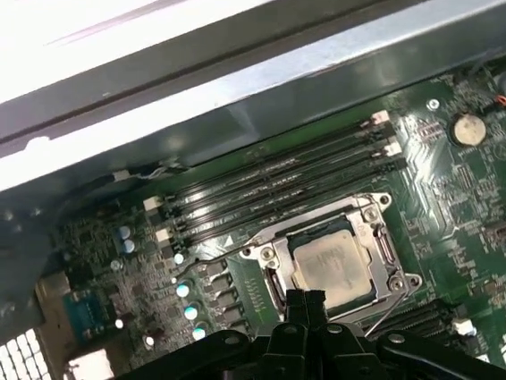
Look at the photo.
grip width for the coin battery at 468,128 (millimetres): 22
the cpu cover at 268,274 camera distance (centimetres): 22.4
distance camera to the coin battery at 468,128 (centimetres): 22.3
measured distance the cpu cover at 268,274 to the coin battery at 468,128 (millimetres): 156
